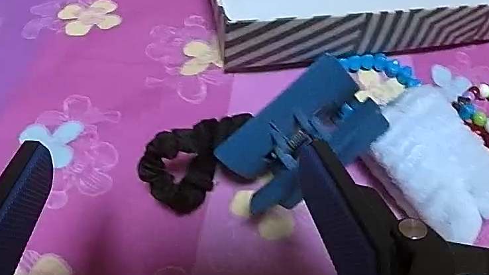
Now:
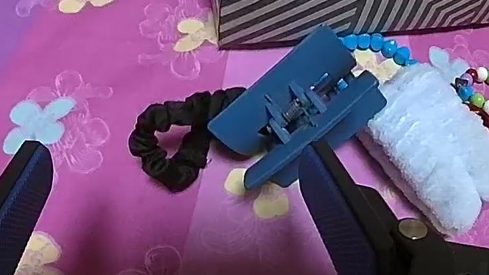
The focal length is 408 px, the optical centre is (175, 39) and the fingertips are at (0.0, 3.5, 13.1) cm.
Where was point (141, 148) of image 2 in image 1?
[149, 173]
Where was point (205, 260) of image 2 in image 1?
out of view
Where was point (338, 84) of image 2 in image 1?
[343, 109]
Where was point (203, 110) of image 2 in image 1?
[209, 137]
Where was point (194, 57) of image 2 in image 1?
[200, 80]
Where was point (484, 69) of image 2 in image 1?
[486, 86]
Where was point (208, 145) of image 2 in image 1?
[214, 169]
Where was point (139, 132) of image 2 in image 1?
[148, 159]
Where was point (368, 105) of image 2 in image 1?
[371, 130]
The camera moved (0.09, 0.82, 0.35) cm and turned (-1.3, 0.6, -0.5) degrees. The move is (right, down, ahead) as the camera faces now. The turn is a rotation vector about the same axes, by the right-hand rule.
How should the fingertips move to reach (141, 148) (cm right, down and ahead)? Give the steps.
In image 1: (149, 173)
Lens distortion: too large to triangulate
Estimated depth ≈ 16.6 cm
Right of the camera = (x − centre x) × depth / focal length = (141 − 175) × 16.6 / 408 = -1.4 cm
Down from the camera = (y − centre y) × depth / focal length = (148 − 39) × 16.6 / 408 = 4.4 cm
From the fingertips = (right, down, depth) − fingertips = (-1.4, 4.4, 16.6) − (0.0, 3.5, 13.1) = (-1.4, 0.9, 3.5) cm
If I closed now, would that point be between the fingertips? no
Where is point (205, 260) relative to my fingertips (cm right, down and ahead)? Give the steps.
In image 1: out of view, so can't triangulate
Estimated depth ≈ 15.5 cm
Right of the camera ≈ 1.3 cm
Down from the camera ≈ 9.4 cm
From the fingertips = (right, down, depth) − fingertips = (1.3, 9.4, 15.5) − (0.0, 3.5, 13.1) = (1.3, 5.9, 2.4) cm
If I closed now, would that point be between the fingertips? no
